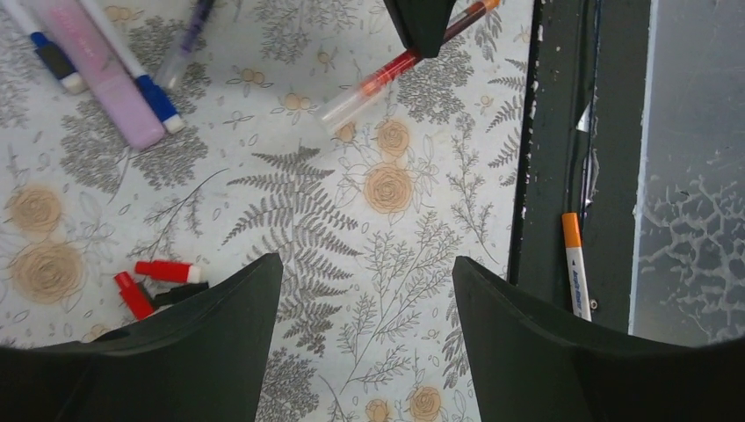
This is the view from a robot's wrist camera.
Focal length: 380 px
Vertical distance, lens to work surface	288 mm.
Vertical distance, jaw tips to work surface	142 mm.
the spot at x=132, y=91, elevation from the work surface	15 mm.
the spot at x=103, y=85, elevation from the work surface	17 mm.
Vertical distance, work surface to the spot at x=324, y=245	0 mm.
